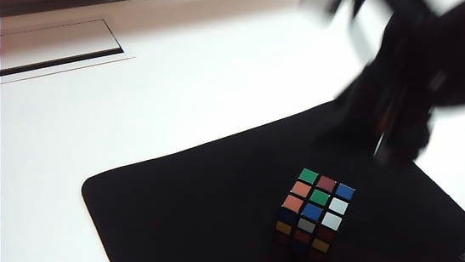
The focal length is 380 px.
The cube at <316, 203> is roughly 0.055 meters across.
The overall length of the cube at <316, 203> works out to 0.082 meters.
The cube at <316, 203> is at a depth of 0.356 meters.
